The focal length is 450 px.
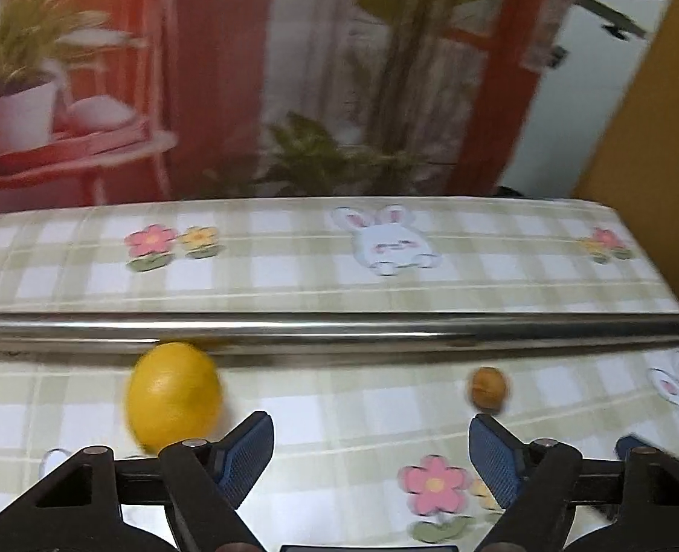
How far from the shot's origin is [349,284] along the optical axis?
13.62 inches

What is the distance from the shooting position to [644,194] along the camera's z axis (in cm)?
46.6

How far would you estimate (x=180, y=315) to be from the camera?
268 mm

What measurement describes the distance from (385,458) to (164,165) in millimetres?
478

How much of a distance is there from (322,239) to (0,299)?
27.7cm

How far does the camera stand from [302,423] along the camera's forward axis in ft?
0.857

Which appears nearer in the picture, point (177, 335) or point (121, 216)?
point (177, 335)

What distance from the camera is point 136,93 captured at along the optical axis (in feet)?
1.563

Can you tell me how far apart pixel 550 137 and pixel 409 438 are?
893 millimetres

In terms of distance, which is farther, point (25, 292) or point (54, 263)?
point (54, 263)

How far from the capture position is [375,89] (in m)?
0.551

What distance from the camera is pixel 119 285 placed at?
0.316 meters

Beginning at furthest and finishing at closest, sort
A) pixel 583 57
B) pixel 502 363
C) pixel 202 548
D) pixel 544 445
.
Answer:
pixel 583 57
pixel 502 363
pixel 544 445
pixel 202 548

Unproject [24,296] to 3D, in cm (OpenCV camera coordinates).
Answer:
(-24.8, 1.0, 29.2)

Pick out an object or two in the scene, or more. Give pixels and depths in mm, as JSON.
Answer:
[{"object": "checked bunny-print tablecloth", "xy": [318, 262], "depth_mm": 359}, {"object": "long metal rod", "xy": [318, 329], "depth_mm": 281}, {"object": "yellow lemon", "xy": [173, 394], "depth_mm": 213}]

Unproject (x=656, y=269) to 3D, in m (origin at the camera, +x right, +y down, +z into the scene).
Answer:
(0.370, -0.015, 0.436)

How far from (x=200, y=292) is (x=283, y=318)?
0.081 meters

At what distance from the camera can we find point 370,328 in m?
0.286
